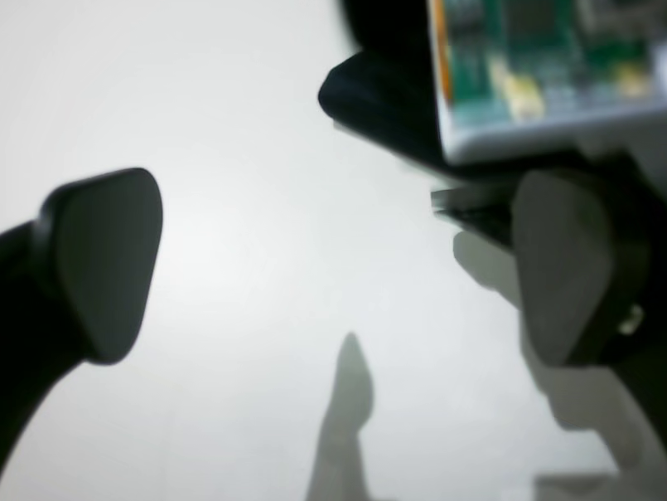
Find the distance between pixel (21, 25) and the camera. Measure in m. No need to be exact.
approximately 0.46 metres
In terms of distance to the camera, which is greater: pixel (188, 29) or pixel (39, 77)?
pixel (39, 77)
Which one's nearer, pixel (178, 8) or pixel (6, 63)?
pixel (178, 8)
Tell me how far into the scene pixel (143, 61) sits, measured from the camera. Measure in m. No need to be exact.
approximately 0.38 metres
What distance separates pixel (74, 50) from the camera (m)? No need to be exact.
approximately 0.42 metres
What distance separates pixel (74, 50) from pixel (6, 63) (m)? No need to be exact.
approximately 0.09 metres
